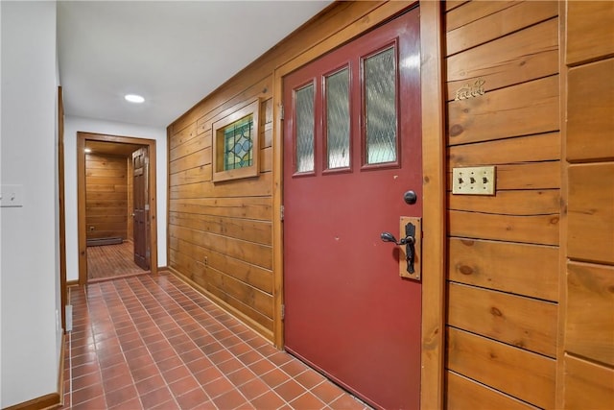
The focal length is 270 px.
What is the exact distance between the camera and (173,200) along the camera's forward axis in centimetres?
422

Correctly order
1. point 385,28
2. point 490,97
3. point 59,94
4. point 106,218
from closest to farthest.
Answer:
point 490,97, point 385,28, point 59,94, point 106,218

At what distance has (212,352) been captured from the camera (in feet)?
6.78

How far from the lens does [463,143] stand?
1137 mm

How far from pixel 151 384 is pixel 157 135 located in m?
3.73

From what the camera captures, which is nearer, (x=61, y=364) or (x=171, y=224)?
(x=61, y=364)

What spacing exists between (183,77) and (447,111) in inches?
96.1

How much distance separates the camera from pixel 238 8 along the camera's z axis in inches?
65.4

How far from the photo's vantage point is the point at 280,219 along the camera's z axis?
2061 millimetres

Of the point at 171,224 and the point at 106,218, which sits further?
the point at 106,218

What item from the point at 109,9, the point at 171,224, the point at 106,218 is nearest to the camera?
the point at 109,9

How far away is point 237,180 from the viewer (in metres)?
2.61

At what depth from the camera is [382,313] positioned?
56.4 inches

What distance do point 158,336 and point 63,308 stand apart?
86 cm

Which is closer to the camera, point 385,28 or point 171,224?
point 385,28

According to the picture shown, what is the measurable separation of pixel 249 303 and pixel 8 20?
2342 millimetres

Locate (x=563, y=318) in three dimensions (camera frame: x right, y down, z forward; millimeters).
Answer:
(749, 330, 799)

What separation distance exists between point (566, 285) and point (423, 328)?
0.62 m

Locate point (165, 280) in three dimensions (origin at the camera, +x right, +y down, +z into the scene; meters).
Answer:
(-2.02, 1.08, 3.91)

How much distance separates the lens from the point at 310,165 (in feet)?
6.07

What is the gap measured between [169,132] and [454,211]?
4404 millimetres

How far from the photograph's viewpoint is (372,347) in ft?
4.84

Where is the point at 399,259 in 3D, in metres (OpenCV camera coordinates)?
(0.46, 0.27, 1.35)
